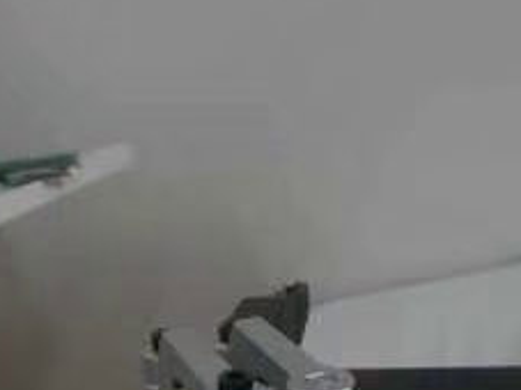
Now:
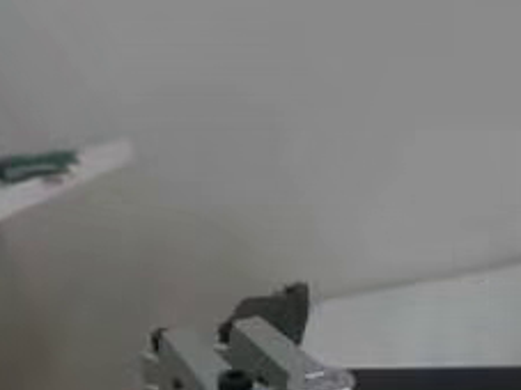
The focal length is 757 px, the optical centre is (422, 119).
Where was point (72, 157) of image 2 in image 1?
[73, 160]
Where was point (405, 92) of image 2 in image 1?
[405, 93]
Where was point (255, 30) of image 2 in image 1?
[256, 33]
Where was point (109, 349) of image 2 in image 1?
[112, 352]
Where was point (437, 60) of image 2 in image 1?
[437, 61]
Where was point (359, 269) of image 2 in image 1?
[361, 270]
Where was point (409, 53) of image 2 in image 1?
[409, 54]
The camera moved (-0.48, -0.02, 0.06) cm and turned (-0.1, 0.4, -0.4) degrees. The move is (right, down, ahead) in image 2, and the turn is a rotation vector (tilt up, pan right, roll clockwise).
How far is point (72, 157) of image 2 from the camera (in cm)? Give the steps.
In image 1: (73, 160)
Lens distortion: small
Without the rotation = (73, 160) rotated by (0.1, -0.4, 0.4) degrees = (66, 156)
Parallax in x = 66 − 72 = -6 px, too small to triangulate
Depth ≈ 58.0 cm
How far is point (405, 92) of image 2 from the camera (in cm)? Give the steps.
In image 1: (405, 93)
Lens distortion: small
Without the rotation = (405, 93) rotated by (0.1, -0.4, 0.4) degrees = (400, 92)
Parallax in x = 400 − 405 = -5 px, too small to triangulate
Depth ≈ 71.8 cm
